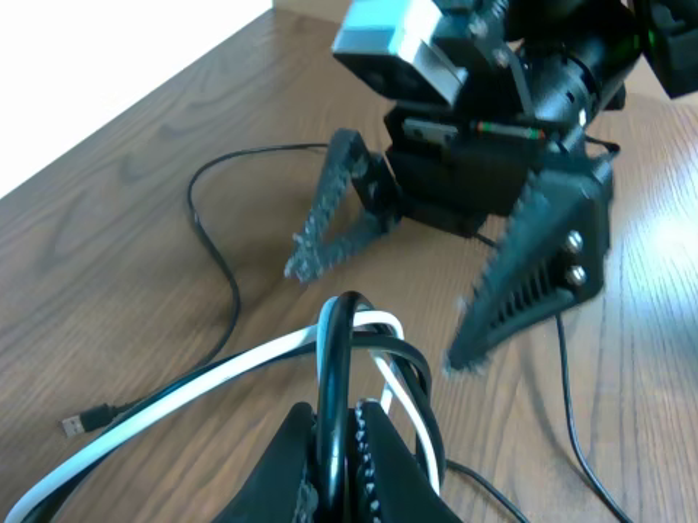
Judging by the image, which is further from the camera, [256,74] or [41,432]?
[256,74]

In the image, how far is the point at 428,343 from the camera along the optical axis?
1.344 feet

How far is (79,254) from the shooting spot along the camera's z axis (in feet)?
1.417

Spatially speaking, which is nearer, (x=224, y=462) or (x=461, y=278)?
(x=224, y=462)

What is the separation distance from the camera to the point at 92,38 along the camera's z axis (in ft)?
1.753

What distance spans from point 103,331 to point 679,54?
414 millimetres

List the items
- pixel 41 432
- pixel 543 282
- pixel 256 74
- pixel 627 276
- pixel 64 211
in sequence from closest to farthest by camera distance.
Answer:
pixel 543 282, pixel 41 432, pixel 64 211, pixel 627 276, pixel 256 74

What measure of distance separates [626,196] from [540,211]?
51.5 centimetres

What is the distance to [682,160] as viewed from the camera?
0.683 meters

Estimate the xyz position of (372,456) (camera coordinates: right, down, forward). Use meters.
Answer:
(0.003, 0.029, 0.069)

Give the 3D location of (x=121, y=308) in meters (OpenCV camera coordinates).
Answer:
(-0.194, 0.040, 0.397)

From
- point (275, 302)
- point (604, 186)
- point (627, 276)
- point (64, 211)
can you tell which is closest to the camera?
point (604, 186)

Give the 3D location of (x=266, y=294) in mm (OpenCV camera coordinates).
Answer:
(-75, 30, 427)

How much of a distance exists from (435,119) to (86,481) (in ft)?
1.017

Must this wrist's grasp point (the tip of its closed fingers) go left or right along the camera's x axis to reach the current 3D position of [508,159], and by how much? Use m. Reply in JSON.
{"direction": "right", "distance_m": 0.069}

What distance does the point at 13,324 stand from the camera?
1.225 feet

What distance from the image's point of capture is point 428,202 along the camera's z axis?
0.266 m

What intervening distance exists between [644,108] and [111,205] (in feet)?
2.695

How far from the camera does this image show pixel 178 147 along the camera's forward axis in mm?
565

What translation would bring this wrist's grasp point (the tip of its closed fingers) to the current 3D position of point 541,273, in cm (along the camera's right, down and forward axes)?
(8.2, -2.9, 9.9)

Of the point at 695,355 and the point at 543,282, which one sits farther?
the point at 695,355

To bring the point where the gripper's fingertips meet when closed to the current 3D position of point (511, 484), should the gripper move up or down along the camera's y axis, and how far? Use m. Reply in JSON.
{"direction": "down", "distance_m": 0.124}

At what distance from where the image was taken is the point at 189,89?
0.665 m

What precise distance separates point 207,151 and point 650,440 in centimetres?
52.6

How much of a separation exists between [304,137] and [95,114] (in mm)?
258

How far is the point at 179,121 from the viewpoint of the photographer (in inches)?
23.73

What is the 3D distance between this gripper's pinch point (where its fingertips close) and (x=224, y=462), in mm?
262
